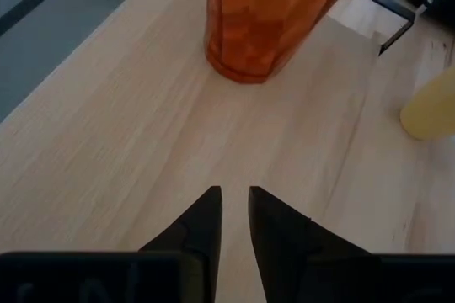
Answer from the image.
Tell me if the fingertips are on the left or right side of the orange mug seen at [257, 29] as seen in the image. left
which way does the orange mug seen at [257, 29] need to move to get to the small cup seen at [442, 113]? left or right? right
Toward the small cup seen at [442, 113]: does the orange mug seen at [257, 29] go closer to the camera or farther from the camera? farther
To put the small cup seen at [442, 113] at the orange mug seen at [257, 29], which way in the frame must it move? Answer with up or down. up
